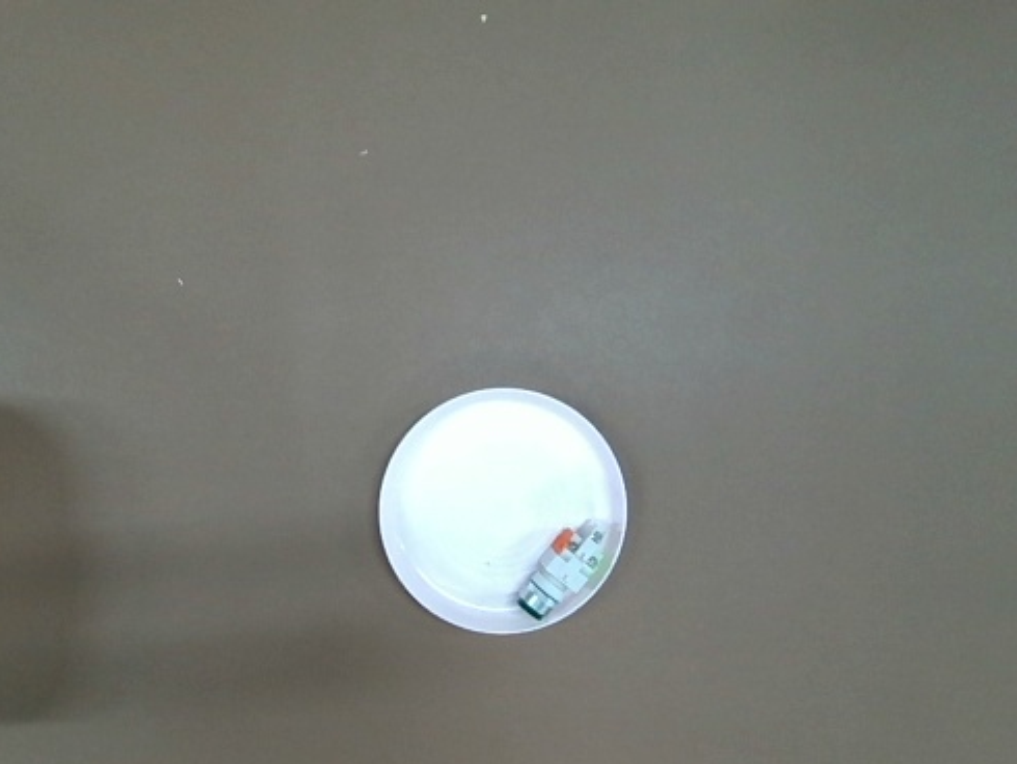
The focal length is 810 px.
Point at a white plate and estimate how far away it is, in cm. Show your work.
Pixel: (501, 468)
Edges: (380, 510), (625, 510)
Apparent size = 625 - 380 = 245 px
True size ≈ 18.3 cm
Distance = focal length * true size / apparent size = 810 * 18.3 / 245 = 60.5 cm
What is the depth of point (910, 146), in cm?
57.9
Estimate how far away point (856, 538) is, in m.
0.610
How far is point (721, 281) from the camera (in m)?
0.593
